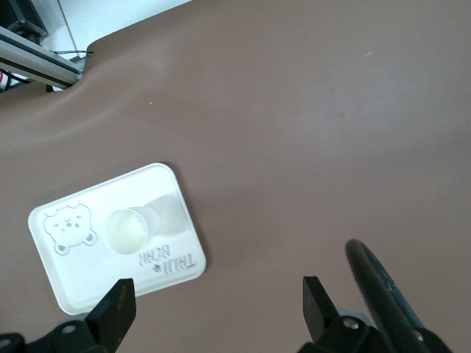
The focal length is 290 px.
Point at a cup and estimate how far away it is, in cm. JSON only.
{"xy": [129, 227], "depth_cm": 51.4}
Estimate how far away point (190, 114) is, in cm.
50.4
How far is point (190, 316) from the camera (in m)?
0.529
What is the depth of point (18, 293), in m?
0.566
